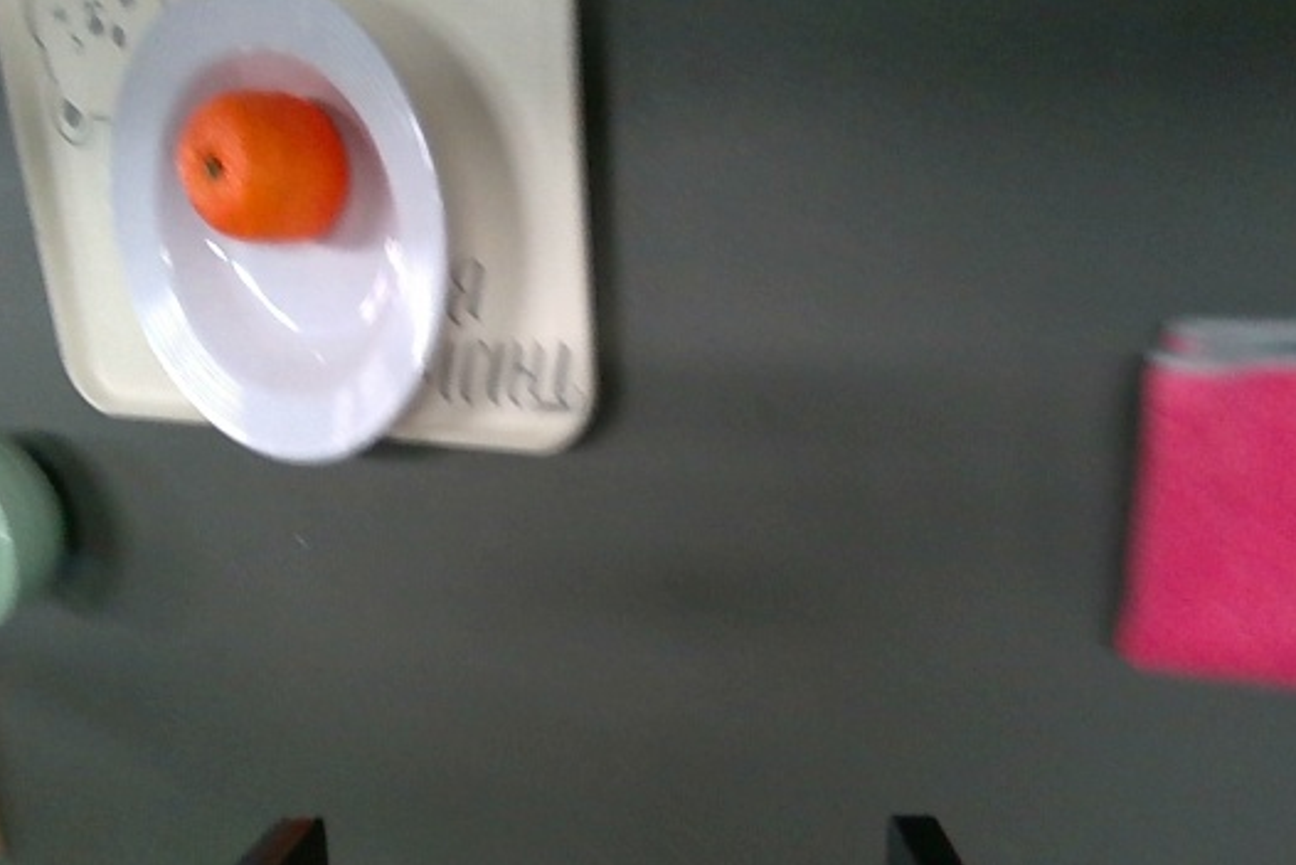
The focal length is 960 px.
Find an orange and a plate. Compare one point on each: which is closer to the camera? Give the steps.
Orange: at (259, 163), depth ~ 41.5 cm
Plate: at (324, 351), depth ~ 49.2 cm
Comparison: 41.5 < 49.2
Closer: orange
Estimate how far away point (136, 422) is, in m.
0.594
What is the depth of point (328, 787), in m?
0.602
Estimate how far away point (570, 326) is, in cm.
42.5
